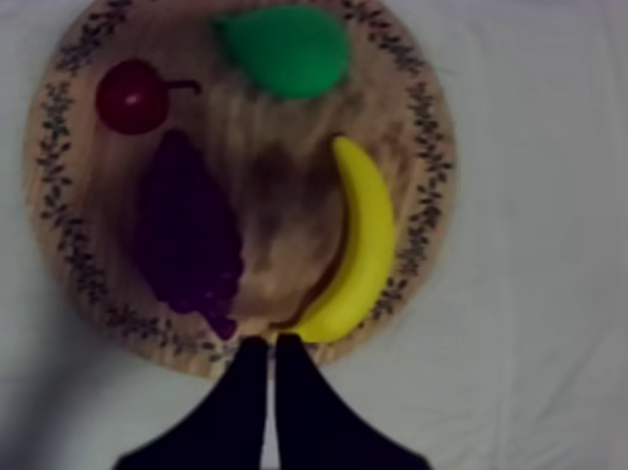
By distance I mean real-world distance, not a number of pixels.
Distance (pixel <335, 292>, pixel <130, 91>) - 18 cm
pixel of the grapes - <184, 236>
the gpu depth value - Not in this picture
estimated depth of pixel <448, 393> - 39 cm
distant one of pixel <545, 370>, the banana - Pixel <545, 370>
